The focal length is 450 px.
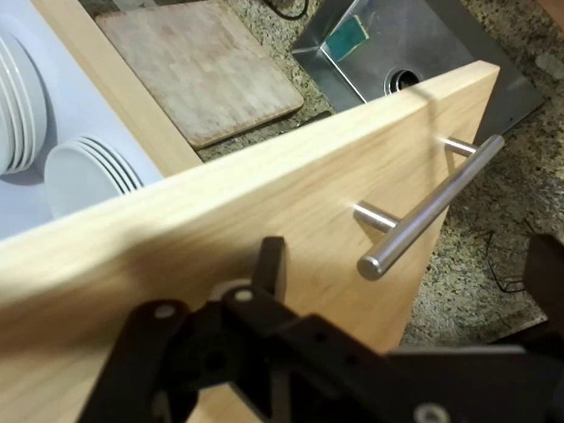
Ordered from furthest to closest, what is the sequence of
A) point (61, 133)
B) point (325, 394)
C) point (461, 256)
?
1. point (461, 256)
2. point (61, 133)
3. point (325, 394)

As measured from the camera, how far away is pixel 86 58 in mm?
625

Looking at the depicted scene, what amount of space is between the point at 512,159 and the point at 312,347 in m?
0.97

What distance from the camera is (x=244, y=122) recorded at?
105.8 centimetres

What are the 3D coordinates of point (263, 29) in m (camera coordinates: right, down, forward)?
(-0.047, -0.485, 1.200)

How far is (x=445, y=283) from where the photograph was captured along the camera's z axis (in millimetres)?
1124

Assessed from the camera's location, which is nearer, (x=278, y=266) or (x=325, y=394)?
(x=325, y=394)

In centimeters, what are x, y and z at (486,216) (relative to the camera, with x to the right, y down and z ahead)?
(47.1, 1.0, 99.1)

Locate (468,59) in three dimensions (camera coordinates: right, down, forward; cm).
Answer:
(45.1, -36.9, 104.4)

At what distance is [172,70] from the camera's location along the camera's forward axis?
104.0 cm

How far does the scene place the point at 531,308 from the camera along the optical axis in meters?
1.00

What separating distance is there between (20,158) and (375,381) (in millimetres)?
692

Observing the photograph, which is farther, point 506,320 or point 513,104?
point 506,320

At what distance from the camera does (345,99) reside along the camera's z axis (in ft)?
4.00

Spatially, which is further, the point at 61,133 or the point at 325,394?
the point at 61,133

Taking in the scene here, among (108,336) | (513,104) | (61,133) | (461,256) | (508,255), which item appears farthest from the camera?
(461,256)

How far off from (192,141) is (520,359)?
36.57 inches

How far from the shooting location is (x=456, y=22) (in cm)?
102.5

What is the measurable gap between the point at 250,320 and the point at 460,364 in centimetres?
4.7

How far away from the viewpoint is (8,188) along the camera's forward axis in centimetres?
76.3

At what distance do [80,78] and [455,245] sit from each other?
0.87m

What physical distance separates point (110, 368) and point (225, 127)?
96.6 cm

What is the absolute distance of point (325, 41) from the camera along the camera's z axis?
4.110 feet
